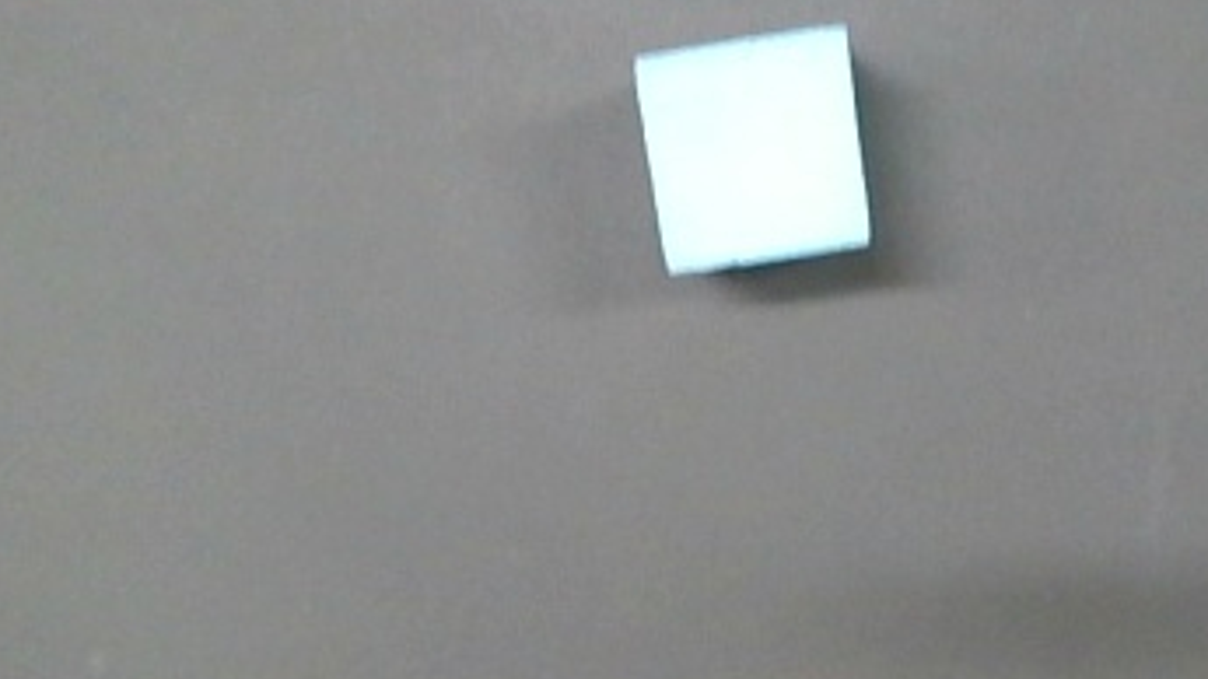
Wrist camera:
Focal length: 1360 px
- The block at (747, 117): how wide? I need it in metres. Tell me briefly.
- From the image, the width of the block at (747, 117) is estimated at 0.06 m.
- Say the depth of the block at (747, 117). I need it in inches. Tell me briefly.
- The block at (747, 117) appears at a camera distance of 15 in.
